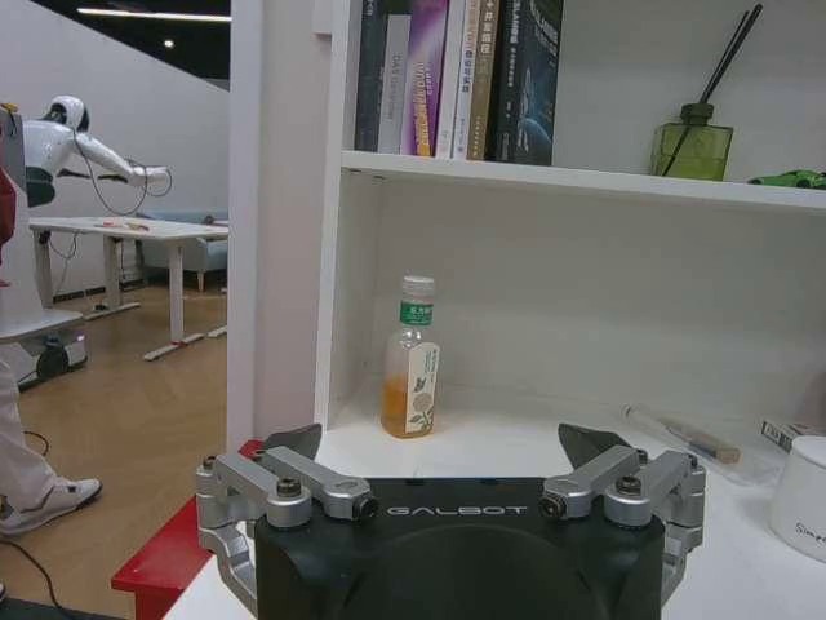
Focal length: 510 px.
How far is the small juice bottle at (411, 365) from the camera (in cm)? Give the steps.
Real size ≈ 20.4 cm
Opposite edges: (404, 437), (420, 277)
Apparent size = √((420 − 404)² + (437 − 277)²) = 161 px
Distance = focal length × real size ÷ apparent size = 510 × 20.4 ÷ 161 = 64.6 cm
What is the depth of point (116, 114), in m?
4.505
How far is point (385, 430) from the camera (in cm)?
67.2
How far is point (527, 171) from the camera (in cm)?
53.6
